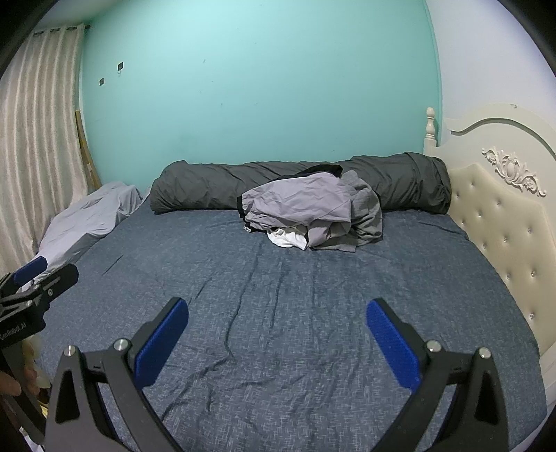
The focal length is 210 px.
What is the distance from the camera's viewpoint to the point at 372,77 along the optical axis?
1.820ft

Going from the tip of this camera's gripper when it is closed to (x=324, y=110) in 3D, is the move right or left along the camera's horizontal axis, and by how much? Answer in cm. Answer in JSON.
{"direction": "right", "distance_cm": 16.9}

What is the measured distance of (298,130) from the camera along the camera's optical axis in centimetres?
70.7

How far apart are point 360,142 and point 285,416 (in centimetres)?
84.1

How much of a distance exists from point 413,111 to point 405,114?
0.044 metres

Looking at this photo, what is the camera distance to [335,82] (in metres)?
0.590

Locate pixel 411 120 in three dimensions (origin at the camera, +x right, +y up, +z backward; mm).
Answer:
(524, 459, -618)

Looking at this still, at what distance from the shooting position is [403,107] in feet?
1.958

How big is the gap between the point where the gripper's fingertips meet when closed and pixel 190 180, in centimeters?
63.4

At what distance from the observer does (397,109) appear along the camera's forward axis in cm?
60.5

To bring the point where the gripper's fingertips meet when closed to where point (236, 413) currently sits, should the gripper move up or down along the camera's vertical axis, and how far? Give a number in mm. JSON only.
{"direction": "down", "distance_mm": 236}

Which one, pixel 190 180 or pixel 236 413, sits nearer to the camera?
pixel 236 413

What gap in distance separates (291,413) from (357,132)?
0.840 meters

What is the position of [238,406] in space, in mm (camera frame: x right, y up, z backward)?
(-59, -264, -255)

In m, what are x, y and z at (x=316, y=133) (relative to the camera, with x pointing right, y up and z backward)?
(0.147, 0.381, -0.709)

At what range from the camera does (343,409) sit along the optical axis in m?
0.234

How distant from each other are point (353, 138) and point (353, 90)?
0.186 metres

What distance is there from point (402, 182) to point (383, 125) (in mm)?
295

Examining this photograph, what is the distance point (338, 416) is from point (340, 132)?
32.21 inches

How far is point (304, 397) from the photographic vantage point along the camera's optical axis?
26.0 cm

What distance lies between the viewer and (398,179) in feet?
1.733

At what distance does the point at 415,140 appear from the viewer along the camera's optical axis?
661 mm
